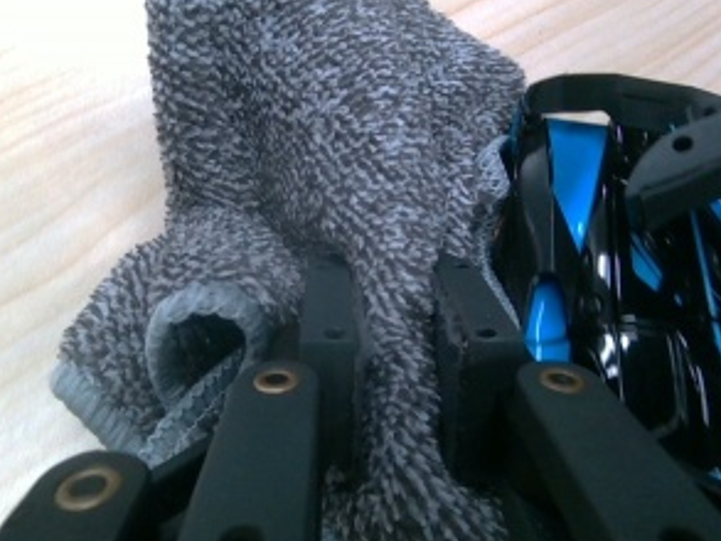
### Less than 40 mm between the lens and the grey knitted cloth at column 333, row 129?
No.

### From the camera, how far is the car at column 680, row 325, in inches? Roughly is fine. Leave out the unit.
4

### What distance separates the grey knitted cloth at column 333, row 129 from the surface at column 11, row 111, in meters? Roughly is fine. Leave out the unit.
0.10

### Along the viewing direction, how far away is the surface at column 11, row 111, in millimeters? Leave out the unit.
135

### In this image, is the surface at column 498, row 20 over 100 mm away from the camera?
Yes.

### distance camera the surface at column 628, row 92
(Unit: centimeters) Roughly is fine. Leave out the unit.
13

